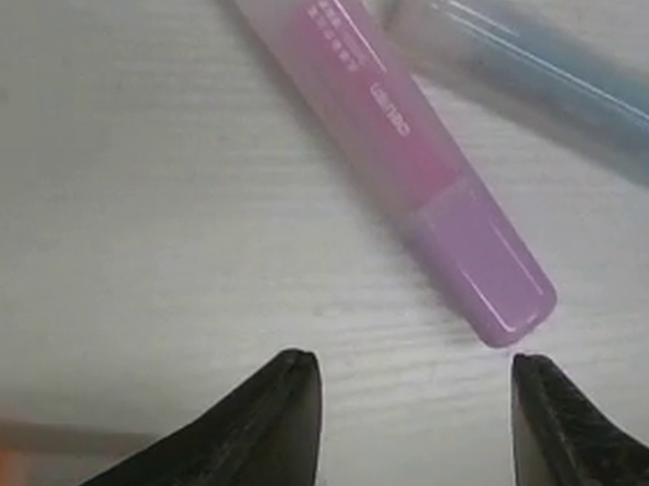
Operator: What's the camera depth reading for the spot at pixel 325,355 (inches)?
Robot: Somewhere near 9.3 inches.
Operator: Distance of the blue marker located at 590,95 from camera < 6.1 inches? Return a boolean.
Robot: false
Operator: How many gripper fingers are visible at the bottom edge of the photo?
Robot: Two gripper fingers are visible.
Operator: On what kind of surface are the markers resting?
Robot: On a pale, faintly grained surface
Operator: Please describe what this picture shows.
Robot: The picture shows a pink marker and part of a blue one lying on a pale surface, with the dark fingers of a gripper at the lower edge.
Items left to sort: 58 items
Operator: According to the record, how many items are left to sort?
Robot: 58 items
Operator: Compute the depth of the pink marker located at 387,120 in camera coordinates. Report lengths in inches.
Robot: Somewhere near 8.6 inches.
